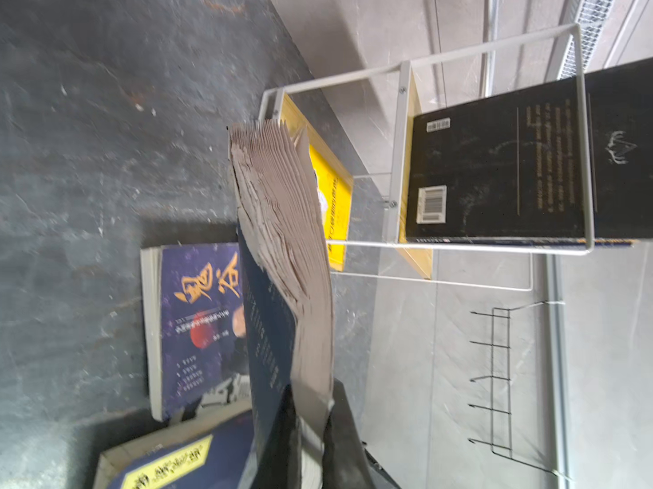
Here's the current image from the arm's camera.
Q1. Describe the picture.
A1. A gripper holds a dark blue book with worn pages over a dark grey surface, with other books lying nearby and a white wire rack holding black books against a pale wall.

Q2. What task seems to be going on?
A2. The gripper seems to be picking up a book, perhaps to put it on the rack.

Q3. So how far is the standing books at [535, 165] from the spot at [543, 153]?
A3. 0.5 in.

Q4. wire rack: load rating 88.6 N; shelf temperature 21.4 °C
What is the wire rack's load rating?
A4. 88.6 N

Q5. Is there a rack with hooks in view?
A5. Yes, a dark wire rack with several hooks is on the right.

Q6. How far from the camera would you say the spot at [620, 167] is?
A6. 9.9 in.

